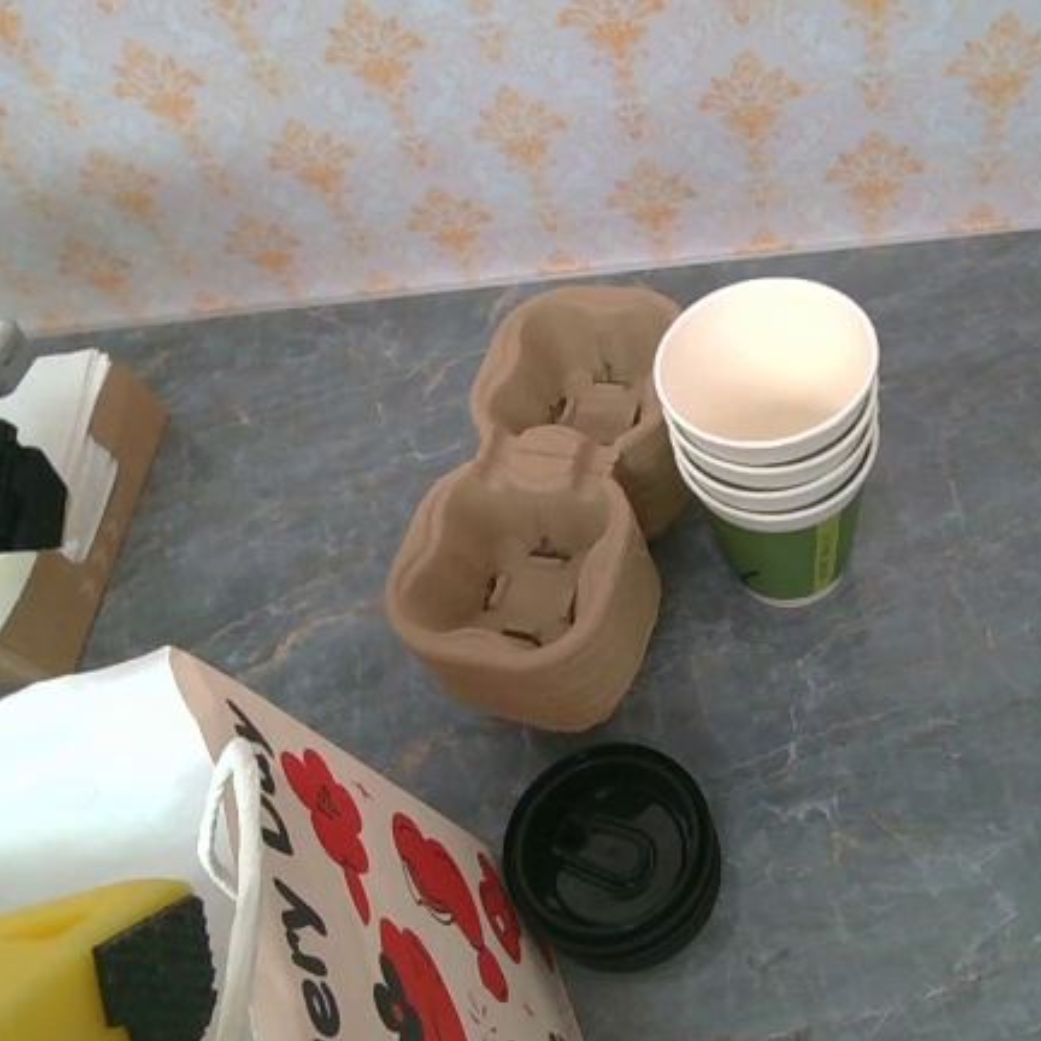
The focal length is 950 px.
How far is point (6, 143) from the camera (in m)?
0.617
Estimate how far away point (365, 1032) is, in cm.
21.4
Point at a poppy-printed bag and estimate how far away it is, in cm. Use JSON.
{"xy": [408, 953], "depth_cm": 26.4}
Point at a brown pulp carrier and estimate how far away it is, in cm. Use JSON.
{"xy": [528, 579], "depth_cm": 45.4}
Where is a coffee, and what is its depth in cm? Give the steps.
Location: (615, 851)
Opposite edges: (564, 760), (664, 961)
Size in the image = √((664 - 564)² + (961 - 760)²) = 225 px
Physical size ≈ 9.4 cm
Depth = focal length · physical size / size in the image = 950 · 9.4 / 225 = 39.7 cm
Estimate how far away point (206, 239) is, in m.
0.675
